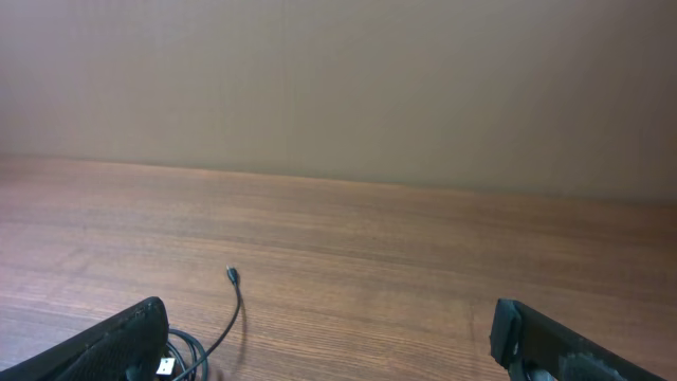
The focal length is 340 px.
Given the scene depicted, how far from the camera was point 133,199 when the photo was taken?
56.7 cm

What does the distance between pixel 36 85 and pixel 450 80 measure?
800 millimetres

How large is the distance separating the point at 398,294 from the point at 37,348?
0.342 m

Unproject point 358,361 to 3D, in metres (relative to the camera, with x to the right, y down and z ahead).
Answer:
(0.020, 0.148, 0.295)

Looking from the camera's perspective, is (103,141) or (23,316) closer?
(23,316)

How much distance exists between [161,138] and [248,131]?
190mm

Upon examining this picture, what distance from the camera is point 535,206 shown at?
0.551 meters

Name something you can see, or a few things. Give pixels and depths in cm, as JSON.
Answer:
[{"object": "plain wall", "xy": [339, 86], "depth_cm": 58.4}]

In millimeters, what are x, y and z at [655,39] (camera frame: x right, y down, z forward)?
(451, -211, 480)

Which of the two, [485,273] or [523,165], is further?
[523,165]

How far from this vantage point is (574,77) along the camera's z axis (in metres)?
0.516

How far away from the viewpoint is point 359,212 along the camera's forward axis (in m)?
0.533

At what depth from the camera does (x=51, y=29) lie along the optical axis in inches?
24.77

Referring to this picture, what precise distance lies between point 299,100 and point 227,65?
140mm

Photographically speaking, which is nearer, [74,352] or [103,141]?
[74,352]

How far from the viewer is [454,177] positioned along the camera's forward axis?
0.618m

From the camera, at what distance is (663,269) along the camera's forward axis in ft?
1.340

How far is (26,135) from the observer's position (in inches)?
29.30
